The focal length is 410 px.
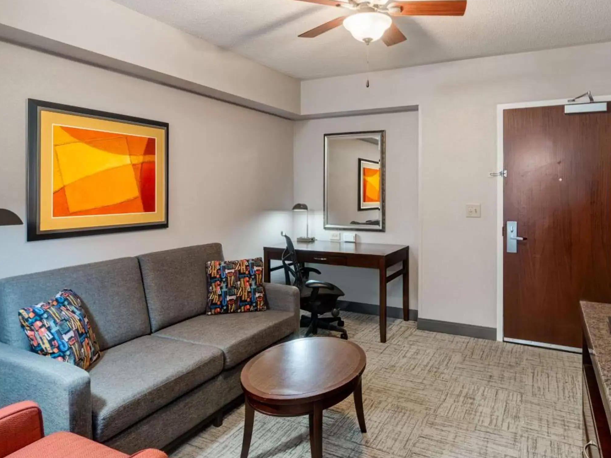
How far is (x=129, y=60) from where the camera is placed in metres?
2.64

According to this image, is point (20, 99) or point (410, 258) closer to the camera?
point (20, 99)

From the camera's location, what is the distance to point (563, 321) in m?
3.25

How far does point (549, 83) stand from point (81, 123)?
3.51m

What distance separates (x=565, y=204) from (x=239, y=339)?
8.96ft

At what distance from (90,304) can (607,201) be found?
3.68 m

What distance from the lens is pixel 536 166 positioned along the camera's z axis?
3249 millimetres

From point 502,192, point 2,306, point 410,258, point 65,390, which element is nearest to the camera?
point 65,390

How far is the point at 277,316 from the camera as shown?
2970 millimetres

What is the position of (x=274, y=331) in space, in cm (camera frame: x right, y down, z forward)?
(-20, 69, 282)

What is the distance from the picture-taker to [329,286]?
364cm

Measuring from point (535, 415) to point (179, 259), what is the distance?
249cm

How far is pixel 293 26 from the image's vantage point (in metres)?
2.80

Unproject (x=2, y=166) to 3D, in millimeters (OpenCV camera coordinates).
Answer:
(-1618, -345, 2271)

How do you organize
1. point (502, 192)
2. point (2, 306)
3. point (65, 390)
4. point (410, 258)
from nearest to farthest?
point (65, 390), point (2, 306), point (502, 192), point (410, 258)

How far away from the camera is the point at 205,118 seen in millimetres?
3486

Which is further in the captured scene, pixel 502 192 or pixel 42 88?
pixel 502 192

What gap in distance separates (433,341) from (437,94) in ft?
7.37

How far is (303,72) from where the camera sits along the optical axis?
13.0ft

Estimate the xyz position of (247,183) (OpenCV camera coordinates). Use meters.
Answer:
(-0.56, -0.45, 4.00)

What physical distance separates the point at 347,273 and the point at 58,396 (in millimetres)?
3109

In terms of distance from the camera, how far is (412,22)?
270 cm

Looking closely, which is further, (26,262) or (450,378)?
(450,378)
